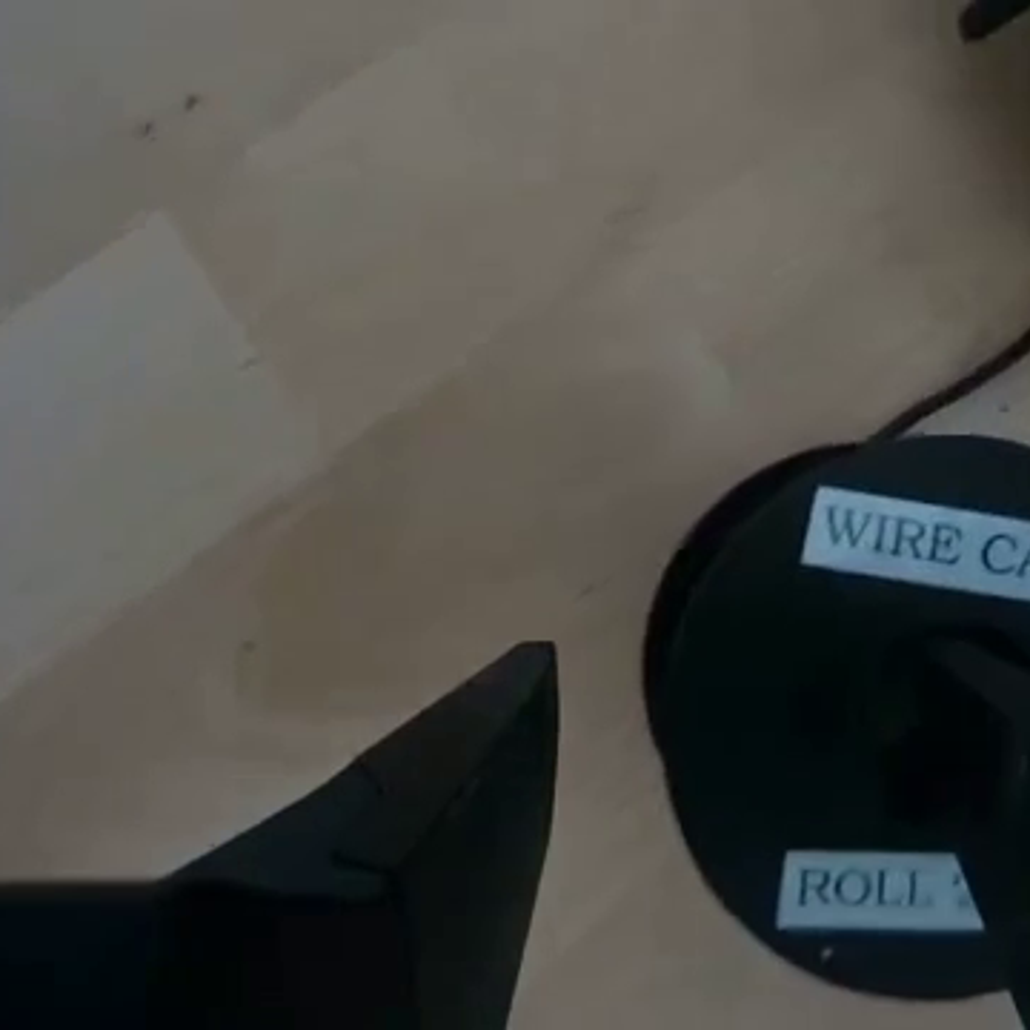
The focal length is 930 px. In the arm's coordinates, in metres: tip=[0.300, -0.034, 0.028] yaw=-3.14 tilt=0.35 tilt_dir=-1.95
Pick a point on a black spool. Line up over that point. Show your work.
Black spool: pixel (965, 573)
Where the gripper would land: (741, 685)
Offset right in the picture ≈ 0.027 m
Offset up in the picture ≈ 0.013 m
Picture right, in the arm's axes = (cos(yaw), sin(yaw)) = (cos(-3.14), sin(-3.14)) = (-1.000, -0.002)
Picture up, in the arm's axes = (-sin(yaw), cos(yaw)) = (0.002, -1.000)
Move = offset right × picture right + offset up × picture up = 0.027 × (-1.000, -0.002) + 0.013 × (0.002, -1.000) = (-0.027, -0.013) m
Goal = tip + move = (0.300, -0.034) + (-0.027, -0.013) = (0.273, -0.047) m
Distance to move = √((-0.027)² + (-0.013)²) = 0.030 m
Lined up before the move (within 0.02 m)? 0.030 ≥ 0.02, so no
